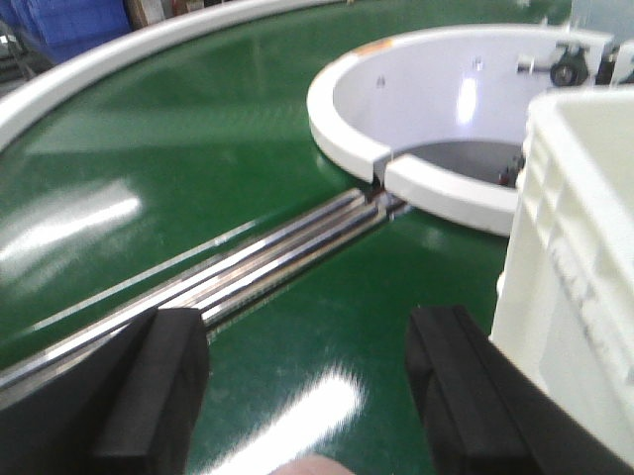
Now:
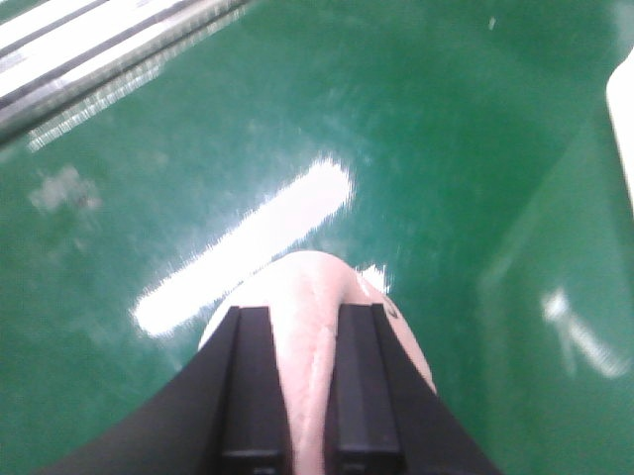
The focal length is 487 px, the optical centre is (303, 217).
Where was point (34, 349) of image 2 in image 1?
out of view
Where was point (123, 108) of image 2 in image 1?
hidden
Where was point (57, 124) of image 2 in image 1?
hidden
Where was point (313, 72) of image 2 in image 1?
[315, 336]
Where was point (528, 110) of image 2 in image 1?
hidden
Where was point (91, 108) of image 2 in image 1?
hidden
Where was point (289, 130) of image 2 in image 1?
[301, 373]
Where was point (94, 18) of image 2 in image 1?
[183, 300]
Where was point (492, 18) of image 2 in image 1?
[418, 304]
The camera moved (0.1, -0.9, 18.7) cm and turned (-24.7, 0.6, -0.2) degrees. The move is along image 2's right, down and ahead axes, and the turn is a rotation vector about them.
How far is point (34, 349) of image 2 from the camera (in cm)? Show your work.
Same point in image 1: out of view, so can't triangulate
Estimated depth ~ 20.2 cm
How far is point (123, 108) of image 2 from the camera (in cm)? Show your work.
Same point in image 1: hidden, so can't triangulate
Estimated depth ~ 26.3 cm
